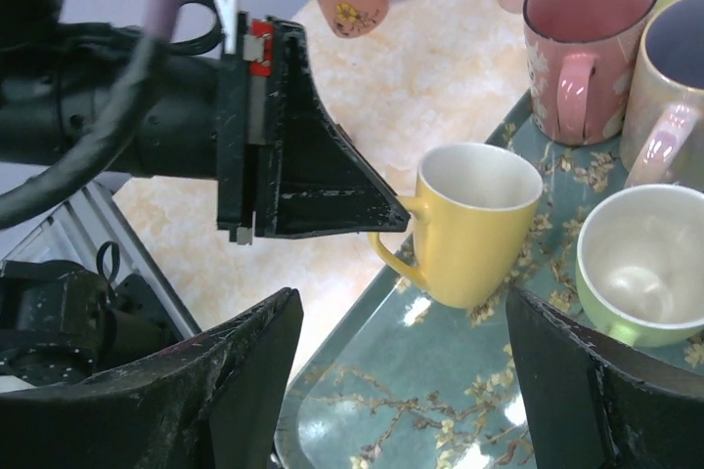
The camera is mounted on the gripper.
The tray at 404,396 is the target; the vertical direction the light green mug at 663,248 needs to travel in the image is down.
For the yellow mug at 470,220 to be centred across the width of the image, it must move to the left.
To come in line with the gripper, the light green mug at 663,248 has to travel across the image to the left.
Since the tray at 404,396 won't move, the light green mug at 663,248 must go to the left in the image to meet it.
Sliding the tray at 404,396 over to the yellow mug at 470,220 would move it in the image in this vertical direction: up.
